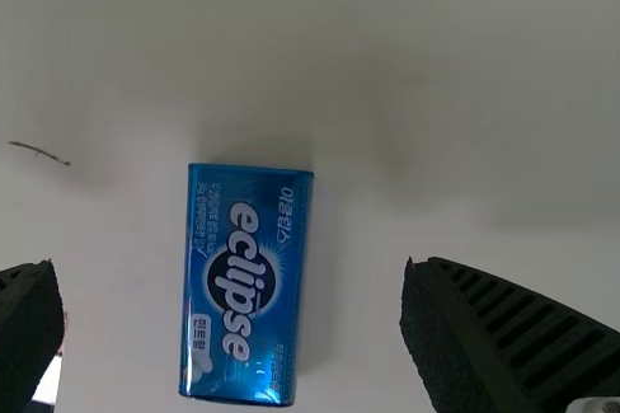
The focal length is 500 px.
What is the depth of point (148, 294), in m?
0.179
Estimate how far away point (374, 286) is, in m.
0.173
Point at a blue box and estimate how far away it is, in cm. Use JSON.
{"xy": [248, 211], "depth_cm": 15.2}
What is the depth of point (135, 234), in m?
0.176
